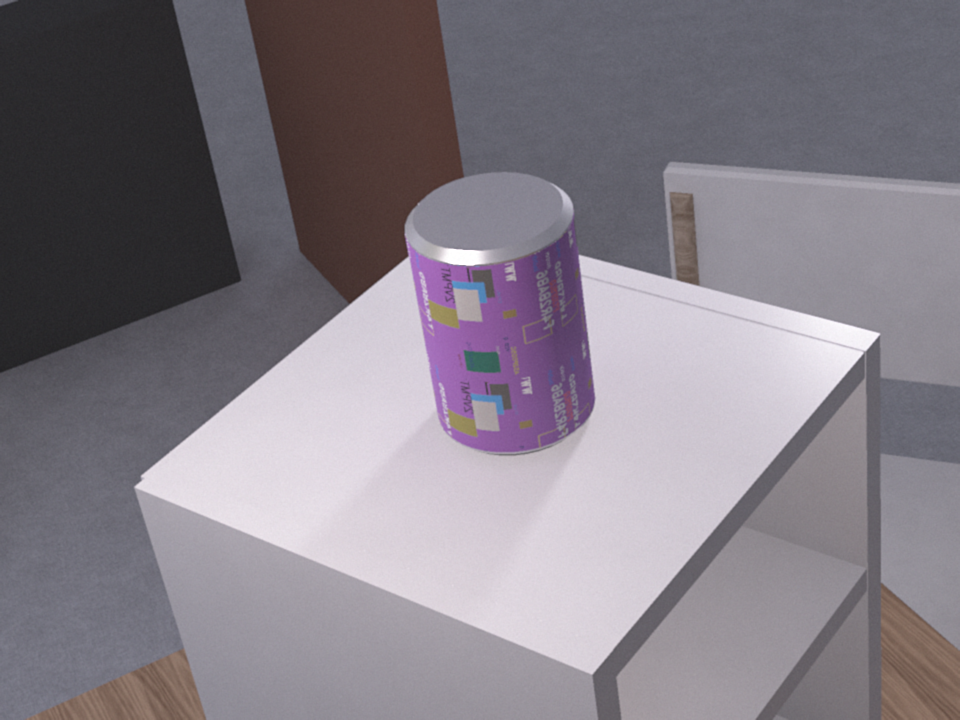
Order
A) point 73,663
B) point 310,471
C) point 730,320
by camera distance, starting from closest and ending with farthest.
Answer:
point 310,471, point 730,320, point 73,663

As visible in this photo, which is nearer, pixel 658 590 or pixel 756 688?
pixel 658 590

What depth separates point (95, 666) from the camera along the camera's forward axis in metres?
2.76

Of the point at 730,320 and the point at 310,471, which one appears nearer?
the point at 310,471

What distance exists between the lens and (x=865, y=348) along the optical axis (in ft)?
2.78

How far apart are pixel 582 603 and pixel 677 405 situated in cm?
13.6

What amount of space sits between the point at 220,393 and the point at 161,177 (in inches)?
17.53

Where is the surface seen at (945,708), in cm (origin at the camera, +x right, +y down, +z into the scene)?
(36.3, 27.2, 140.4)

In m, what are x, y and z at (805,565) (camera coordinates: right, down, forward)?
(0.169, 0.107, 0.933)

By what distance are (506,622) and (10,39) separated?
2.67 metres

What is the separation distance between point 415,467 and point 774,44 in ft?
11.56

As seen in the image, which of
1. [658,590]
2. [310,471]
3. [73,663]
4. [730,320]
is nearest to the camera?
[658,590]

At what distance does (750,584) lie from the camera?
3.041 feet

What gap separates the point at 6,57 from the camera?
3179 millimetres

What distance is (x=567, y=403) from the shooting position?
0.81m

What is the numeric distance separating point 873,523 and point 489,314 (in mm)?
266

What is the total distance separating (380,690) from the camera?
2.630 feet

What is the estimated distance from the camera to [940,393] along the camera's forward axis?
303.8 cm

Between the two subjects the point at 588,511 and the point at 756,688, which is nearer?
the point at 588,511

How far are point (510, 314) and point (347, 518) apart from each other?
11.8 centimetres

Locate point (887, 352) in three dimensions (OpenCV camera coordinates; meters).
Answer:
(0.477, -0.009, 2.105)

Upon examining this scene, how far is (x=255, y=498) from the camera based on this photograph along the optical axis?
2.678ft

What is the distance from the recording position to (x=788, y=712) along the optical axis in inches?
40.43
